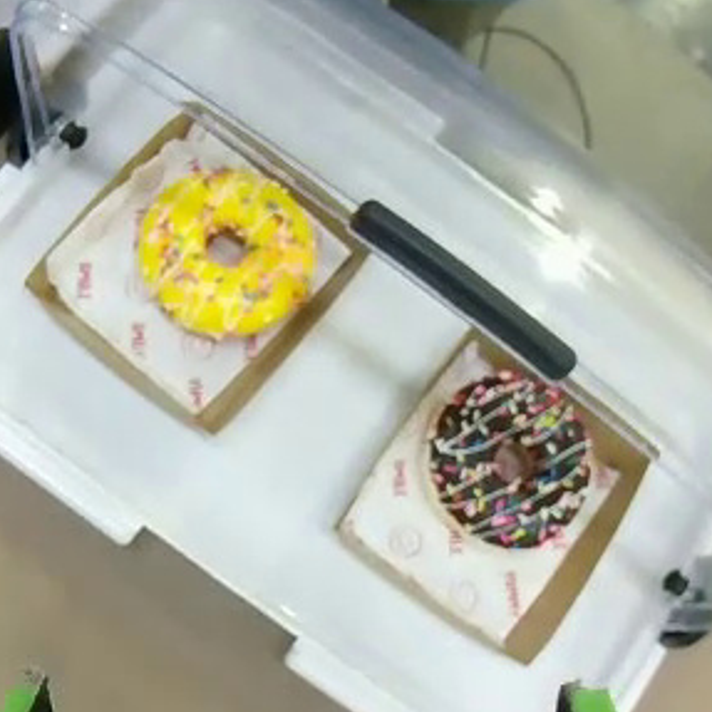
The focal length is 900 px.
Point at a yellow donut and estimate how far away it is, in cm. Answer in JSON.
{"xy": [209, 298], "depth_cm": 45.7}
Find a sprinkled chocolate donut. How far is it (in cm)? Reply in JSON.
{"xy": [507, 442], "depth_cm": 47.1}
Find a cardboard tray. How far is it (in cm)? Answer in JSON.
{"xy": [231, 398], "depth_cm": 47.8}
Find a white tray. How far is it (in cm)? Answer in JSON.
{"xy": [249, 499], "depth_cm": 47.8}
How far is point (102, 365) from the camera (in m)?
0.477
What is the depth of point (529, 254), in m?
0.309
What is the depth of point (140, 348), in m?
0.479
